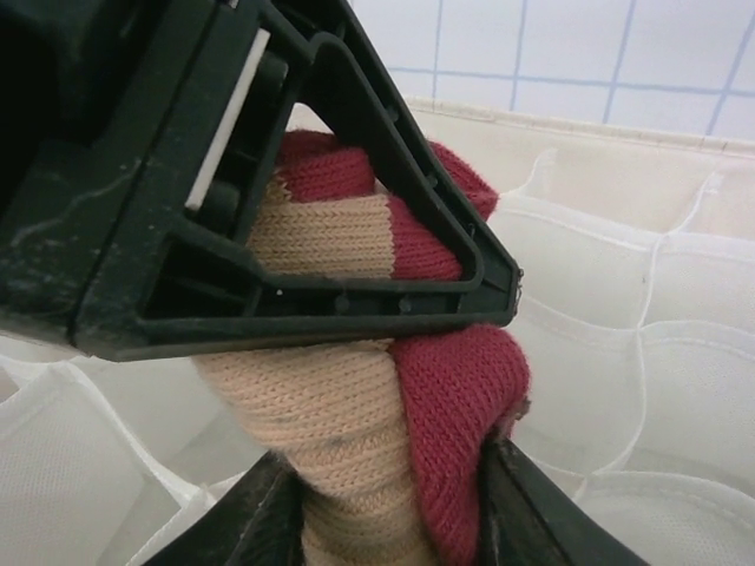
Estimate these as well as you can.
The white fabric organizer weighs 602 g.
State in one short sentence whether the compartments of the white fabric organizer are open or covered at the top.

The compartments are open at the top.

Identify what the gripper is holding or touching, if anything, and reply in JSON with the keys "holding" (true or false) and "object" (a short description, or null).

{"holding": true, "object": "beige and dark red knitted item"}

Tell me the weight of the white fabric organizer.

602 g

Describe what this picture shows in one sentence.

A dark gripper holds a beige and dark red knitted item above a white fabric organizer with several compartments, with a white surface with a blue grid behind it.

Straight-line distance, gripper fingertips to the rolled beige-and-red knit sock at (355, 407), in cm? Return JSON.

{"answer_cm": 2.9}

